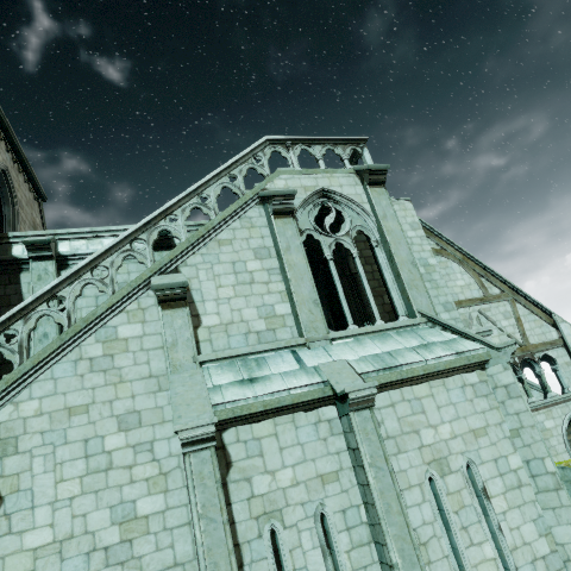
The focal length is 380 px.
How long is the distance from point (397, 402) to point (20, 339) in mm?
8008

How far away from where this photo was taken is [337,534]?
654cm

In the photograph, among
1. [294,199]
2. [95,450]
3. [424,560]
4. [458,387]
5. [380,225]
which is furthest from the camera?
[380,225]

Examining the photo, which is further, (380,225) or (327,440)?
(380,225)

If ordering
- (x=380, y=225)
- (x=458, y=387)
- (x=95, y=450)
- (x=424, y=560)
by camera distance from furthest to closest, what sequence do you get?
(x=380, y=225)
(x=458, y=387)
(x=95, y=450)
(x=424, y=560)

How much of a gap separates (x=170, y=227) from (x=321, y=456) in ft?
21.7

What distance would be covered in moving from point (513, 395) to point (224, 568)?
7.10 m

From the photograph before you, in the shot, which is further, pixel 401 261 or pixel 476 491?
pixel 401 261

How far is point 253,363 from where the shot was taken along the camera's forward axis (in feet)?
27.1

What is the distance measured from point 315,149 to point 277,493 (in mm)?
9936

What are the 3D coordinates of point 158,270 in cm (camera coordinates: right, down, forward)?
(-300, -32, 924)

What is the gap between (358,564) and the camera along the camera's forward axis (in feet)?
21.0

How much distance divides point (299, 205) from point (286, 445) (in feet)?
21.8

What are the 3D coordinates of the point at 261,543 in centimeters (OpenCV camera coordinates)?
(-42, 451, 626)

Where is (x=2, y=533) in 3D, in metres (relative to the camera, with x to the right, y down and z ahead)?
(-4.93, 4.34, 6.42)

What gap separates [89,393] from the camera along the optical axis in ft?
25.5

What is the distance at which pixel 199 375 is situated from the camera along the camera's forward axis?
785cm

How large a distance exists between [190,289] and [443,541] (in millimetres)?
7653

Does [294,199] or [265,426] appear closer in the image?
[265,426]

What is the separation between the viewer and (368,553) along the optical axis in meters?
6.50

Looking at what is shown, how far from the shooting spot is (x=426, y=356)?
8.54 meters

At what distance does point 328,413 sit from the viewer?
7.60 m

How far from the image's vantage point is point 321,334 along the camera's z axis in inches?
356
